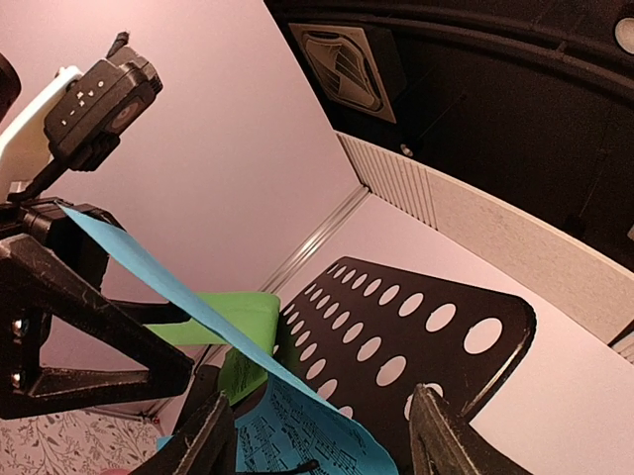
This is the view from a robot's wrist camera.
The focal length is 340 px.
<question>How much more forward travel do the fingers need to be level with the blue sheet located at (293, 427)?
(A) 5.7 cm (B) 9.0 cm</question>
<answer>(A) 5.7 cm</answer>
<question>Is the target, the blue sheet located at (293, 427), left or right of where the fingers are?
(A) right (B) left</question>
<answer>(B) left</answer>
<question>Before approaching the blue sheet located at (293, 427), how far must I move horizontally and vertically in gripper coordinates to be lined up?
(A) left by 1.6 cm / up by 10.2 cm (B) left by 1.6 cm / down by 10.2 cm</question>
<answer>(B) left by 1.6 cm / down by 10.2 cm</answer>
